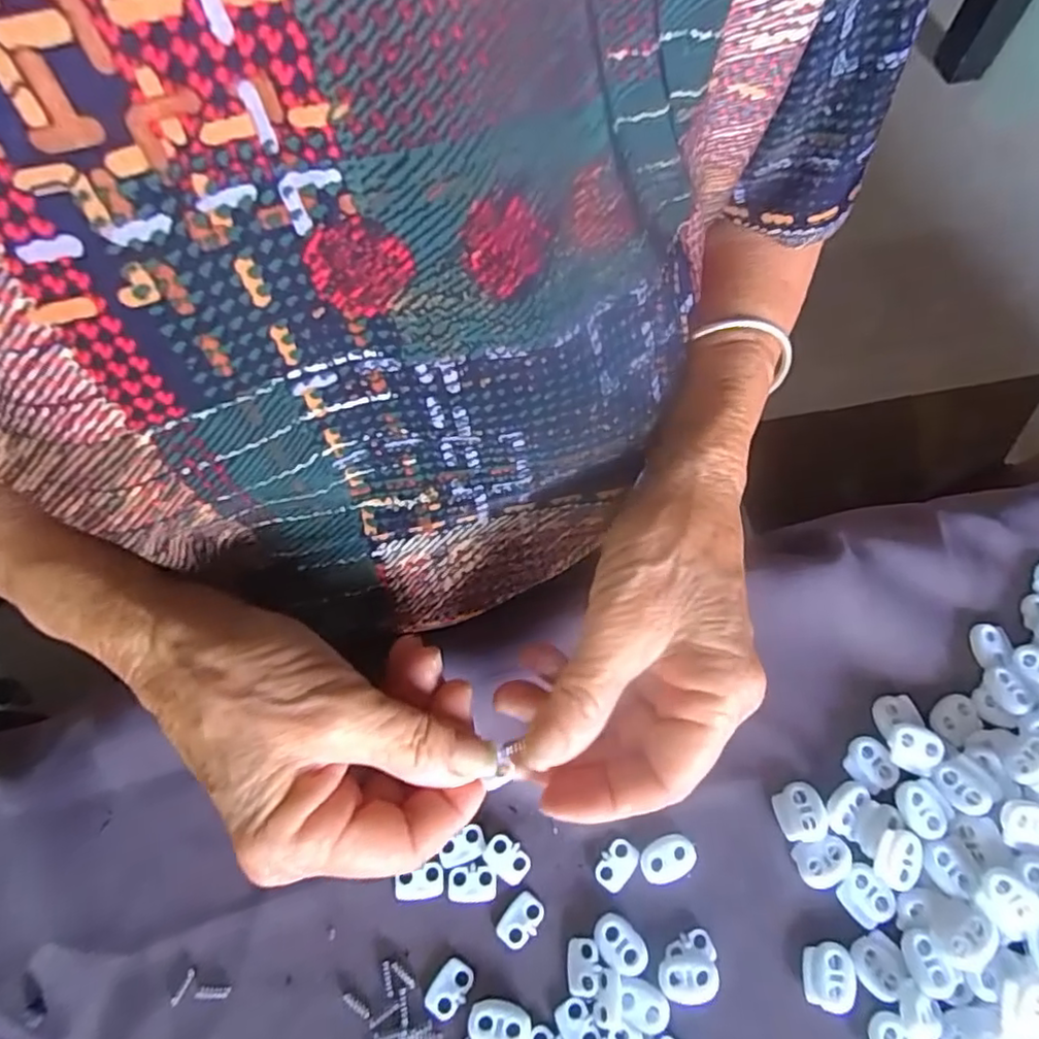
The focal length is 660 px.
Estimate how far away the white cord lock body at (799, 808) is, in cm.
26.9
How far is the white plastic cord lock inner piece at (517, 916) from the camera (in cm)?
25.1
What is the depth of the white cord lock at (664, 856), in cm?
26.1
